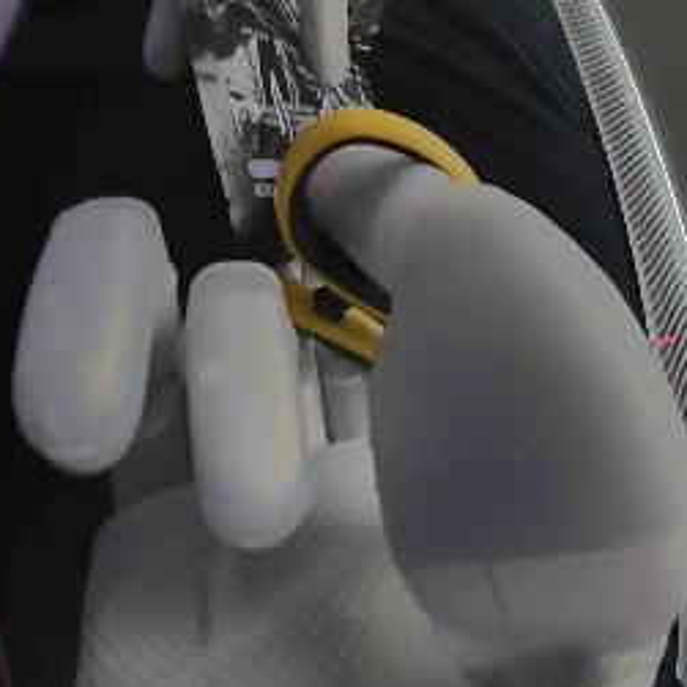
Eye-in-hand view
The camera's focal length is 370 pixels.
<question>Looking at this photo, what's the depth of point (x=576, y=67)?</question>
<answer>about 122.3cm</answer>
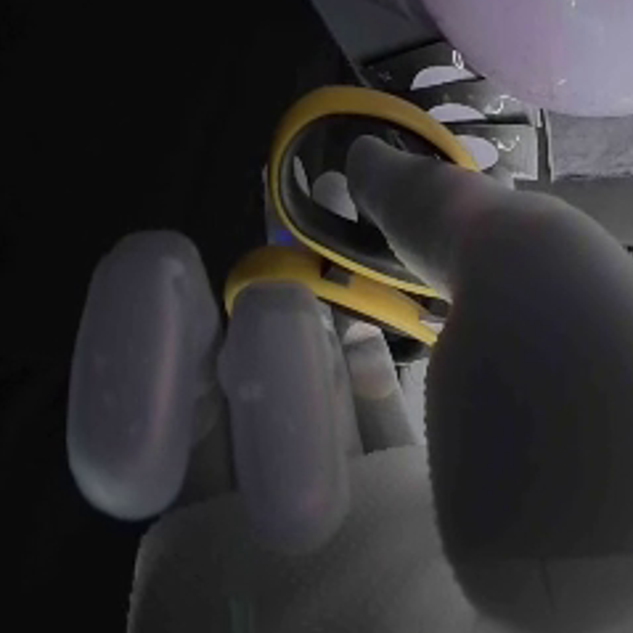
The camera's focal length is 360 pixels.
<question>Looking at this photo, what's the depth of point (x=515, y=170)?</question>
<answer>about 39.4cm</answer>
